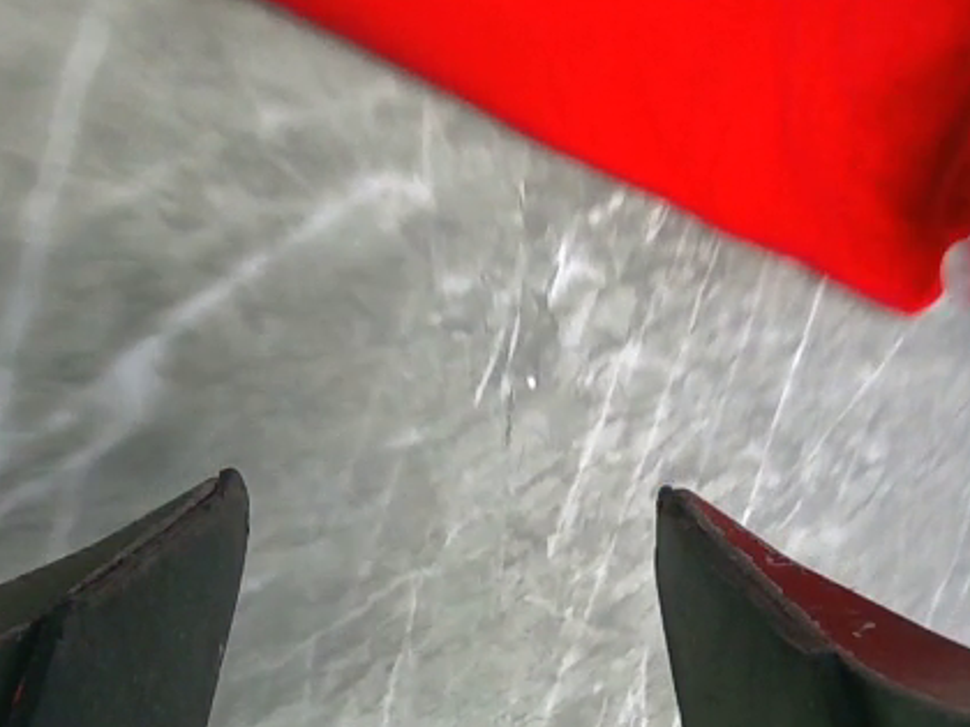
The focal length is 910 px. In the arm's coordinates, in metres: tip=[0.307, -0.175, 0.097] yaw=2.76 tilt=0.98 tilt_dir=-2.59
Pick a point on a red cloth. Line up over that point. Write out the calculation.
Red cloth: pixel (814, 38)
Going straight down, the gripper lands at: (215, 425)
Gap right in the image ≈ 0.228 m
Gap up in the image ≈ 0.120 m
Image right, in the arm's axes = (cos(yaw), sin(yaw)) = (cos(2.76), sin(2.76)) = (-0.928, 0.372)
Image up, in the arm's axes = (-sin(yaw), cos(yaw)) = (-0.372, -0.928)
Move = gap right × image right + gap up × image up = 0.228 × (-0.928, 0.372) + 0.120 × (-0.372, -0.928) = (-0.256, -0.027) m
Goal = tip + move = (0.307, -0.175) + (-0.256, -0.027) = (0.051, -0.202) m
Length of the move = √((-0.256)² + (-0.027)²) = 0.257 m
Lined up to begin with (within 0.02 m)? 0.257 ≥ 0.02, so no
